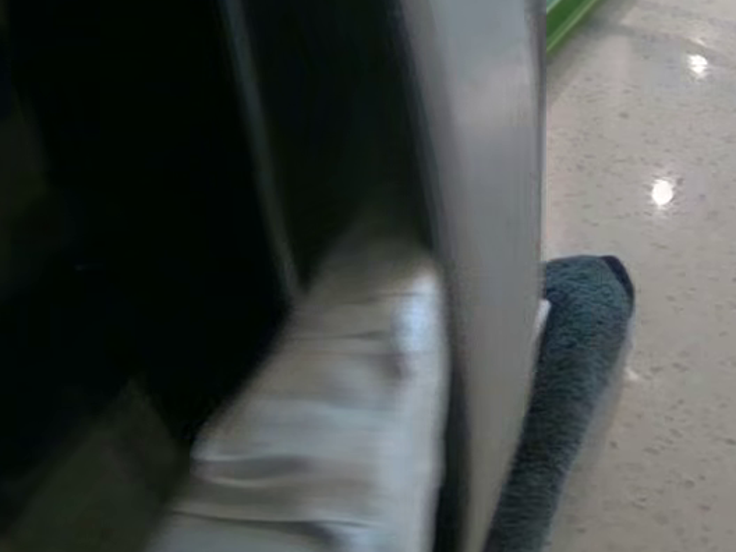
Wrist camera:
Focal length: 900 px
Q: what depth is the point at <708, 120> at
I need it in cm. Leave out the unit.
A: 42.2
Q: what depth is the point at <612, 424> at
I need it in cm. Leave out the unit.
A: 29.4
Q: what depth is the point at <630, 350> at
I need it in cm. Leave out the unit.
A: 31.7
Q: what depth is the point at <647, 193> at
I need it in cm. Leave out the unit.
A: 38.4
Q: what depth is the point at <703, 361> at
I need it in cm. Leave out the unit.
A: 30.7
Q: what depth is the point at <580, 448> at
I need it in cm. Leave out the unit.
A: 28.7
